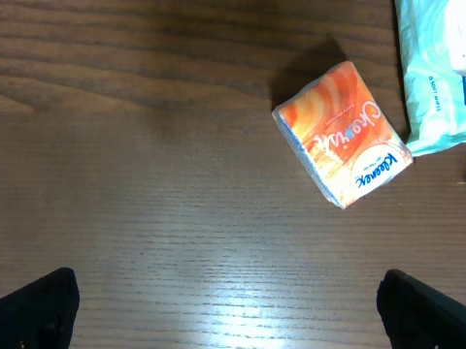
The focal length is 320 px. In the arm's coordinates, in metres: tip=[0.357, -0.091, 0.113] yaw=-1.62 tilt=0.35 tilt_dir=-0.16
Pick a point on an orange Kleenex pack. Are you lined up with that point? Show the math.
Orange Kleenex pack: pixel (353, 154)
Spot straight below the gripper: (219, 205)
Gap right in the picture ≈ 0.076 m
Gap up in the picture ≈ 0.038 m
Picture right, in the arm's axes = (cos(yaw), sin(yaw)) = (cos(-1.62), sin(-1.62)) = (-0.049, -0.999)
Picture up, in the arm's axes = (-sin(yaw), cos(yaw)) = (0.999, -0.049)
Move = gap right · picture right + gap up · picture up = 0.076 · (-0.049, -0.999) + 0.038 · (0.999, -0.049) = (0.034, -0.078) m
Target = tip + move = (0.357, -0.091) + (0.034, -0.078) = (0.391, -0.169) m
Length of the move = √(0.034² + (-0.078)²) = 0.085 m
Lined up (within 0.02 m)? 0.085 ≥ 0.02, so no
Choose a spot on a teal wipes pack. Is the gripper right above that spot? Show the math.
Teal wipes pack: pixel (463, 108)
Spot straight below the gripper: (219, 205)
Gap right in the picture ≈ 0.139 m
Gap up in the picture ≈ 0.066 m
Picture right, in the arm's axes = (cos(yaw), sin(yaw)) = (cos(-1.62), sin(-1.62)) = (-0.049, -0.999)
Picture up, in the arm's axes = (-sin(yaw), cos(yaw)) = (0.999, -0.049)
Move = gap right · picture right + gap up · picture up = 0.139 · (-0.049, -0.999) + 0.066 · (0.999, -0.049) = (0.059, -0.142) m
Target = tip + move = (0.357, -0.091) + (0.059, -0.142) = (0.416, -0.233) m
Length of the move = √(0.059² + (-0.142)²) = 0.154 m
Lined up (within 0.02 m)? 0.154 ≥ 0.02, so no
